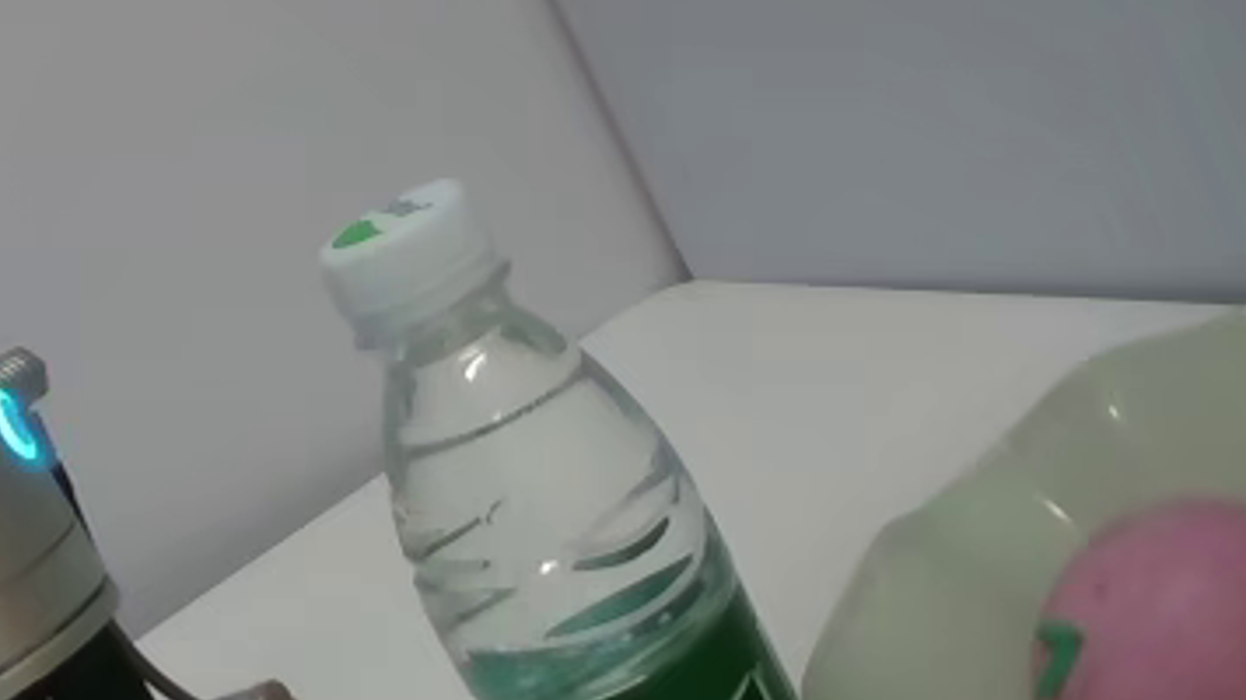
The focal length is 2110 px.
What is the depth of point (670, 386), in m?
0.80
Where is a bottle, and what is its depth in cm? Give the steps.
Location: (610, 624)
Edge pixels: (460, 671), (716, 526)
Size in pixels = √((716 − 460)² + (671 − 526)²) = 294 px
Real size ≈ 5.8 cm
Depth = focal length × real size / size in pixels = 2110 × 5.8 / 294 = 41.6 cm
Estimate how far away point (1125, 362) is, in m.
0.49
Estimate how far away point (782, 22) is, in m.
0.73
